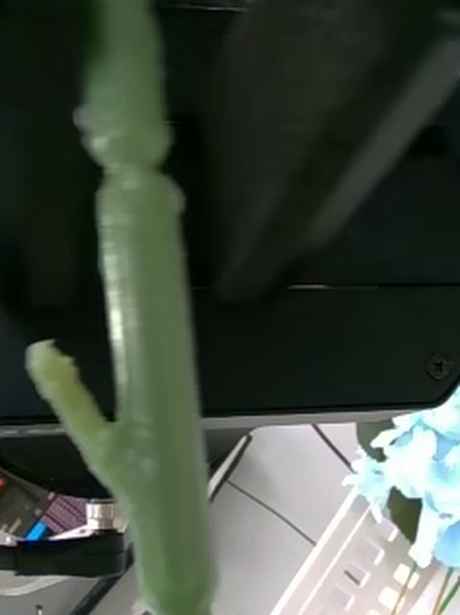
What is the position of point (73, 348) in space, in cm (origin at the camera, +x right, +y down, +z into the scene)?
(-2.2, 0.6, 10.4)

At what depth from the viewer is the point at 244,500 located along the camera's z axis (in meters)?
2.241

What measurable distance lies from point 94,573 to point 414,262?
0.375 feet

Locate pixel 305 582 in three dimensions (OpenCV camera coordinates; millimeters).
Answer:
(69, 254, 698)

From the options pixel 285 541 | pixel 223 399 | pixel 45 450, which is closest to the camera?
pixel 223 399

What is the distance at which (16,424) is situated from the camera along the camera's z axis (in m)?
0.102

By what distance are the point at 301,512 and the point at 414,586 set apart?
5.202ft

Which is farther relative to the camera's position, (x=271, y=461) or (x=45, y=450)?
(x=271, y=461)

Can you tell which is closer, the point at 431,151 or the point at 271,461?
the point at 431,151

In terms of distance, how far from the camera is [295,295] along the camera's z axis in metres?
0.115

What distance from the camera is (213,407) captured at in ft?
0.361

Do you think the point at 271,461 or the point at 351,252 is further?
the point at 271,461

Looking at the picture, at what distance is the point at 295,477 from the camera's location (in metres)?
2.261

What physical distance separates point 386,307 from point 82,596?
17.7cm

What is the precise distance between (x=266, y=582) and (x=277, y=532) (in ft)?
0.500

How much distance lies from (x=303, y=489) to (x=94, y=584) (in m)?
2.080

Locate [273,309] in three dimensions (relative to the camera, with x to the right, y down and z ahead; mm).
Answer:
(6, 0, 114)

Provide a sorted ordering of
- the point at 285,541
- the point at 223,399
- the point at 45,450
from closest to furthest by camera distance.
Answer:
the point at 223,399 < the point at 45,450 < the point at 285,541

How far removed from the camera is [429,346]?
11.8 cm

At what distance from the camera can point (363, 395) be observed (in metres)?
0.115

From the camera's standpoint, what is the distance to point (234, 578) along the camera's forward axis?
2.206m

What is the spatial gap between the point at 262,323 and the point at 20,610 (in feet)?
0.603

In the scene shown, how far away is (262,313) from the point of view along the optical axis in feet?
0.372
